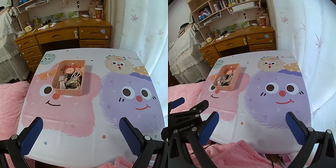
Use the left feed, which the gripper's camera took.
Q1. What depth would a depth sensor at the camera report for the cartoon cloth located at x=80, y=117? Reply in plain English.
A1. Along the camera's viewing axis, the cartoon cloth located at x=80, y=117 is 31.6 centimeters out.

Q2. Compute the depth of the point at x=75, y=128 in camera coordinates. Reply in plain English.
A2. The point at x=75, y=128 sits 29.1 centimeters from the camera.

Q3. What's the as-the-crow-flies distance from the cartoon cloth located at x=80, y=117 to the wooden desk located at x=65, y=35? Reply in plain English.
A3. The vector from the cartoon cloth located at x=80, y=117 to the wooden desk located at x=65, y=35 has a length of 88.4 centimeters.

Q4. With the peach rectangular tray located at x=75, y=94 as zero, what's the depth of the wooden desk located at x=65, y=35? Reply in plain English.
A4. Measured from the camera, the wooden desk located at x=65, y=35 sits behind the peach rectangular tray located at x=75, y=94 by 51.8 centimeters.

